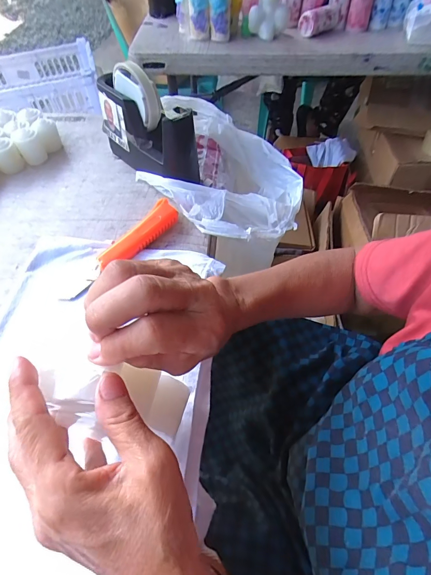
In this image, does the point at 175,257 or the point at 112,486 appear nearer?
the point at 112,486

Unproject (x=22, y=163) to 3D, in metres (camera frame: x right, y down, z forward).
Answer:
(-0.308, -0.198, 0.530)

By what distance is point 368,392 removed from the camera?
266mm

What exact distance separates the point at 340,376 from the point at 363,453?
171mm

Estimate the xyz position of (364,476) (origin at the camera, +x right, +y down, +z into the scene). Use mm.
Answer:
(110, 139, 244)

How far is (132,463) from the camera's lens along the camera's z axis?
6.64 inches

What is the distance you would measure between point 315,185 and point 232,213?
0.782 meters

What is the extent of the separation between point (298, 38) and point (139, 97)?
628mm

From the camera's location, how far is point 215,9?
2.828 feet

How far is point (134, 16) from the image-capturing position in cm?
148.2

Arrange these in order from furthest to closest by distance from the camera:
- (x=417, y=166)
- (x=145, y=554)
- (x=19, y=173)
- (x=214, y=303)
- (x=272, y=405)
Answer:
1. (x=417, y=166)
2. (x=19, y=173)
3. (x=272, y=405)
4. (x=214, y=303)
5. (x=145, y=554)

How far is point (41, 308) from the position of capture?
355 millimetres

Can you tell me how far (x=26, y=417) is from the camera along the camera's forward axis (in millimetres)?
172

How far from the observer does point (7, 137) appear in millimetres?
517

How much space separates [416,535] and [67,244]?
41.2 cm

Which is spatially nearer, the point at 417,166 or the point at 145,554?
the point at 145,554

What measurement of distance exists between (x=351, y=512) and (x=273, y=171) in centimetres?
48.3

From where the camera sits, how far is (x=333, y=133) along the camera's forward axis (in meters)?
1.652

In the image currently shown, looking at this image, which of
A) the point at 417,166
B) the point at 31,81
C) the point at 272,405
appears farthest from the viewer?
the point at 31,81

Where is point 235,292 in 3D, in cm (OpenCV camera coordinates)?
(1.7, 0.5, 27.7)

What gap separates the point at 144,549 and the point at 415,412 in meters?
0.175

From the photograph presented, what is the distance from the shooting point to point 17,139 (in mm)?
507

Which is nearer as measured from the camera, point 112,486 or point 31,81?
point 112,486
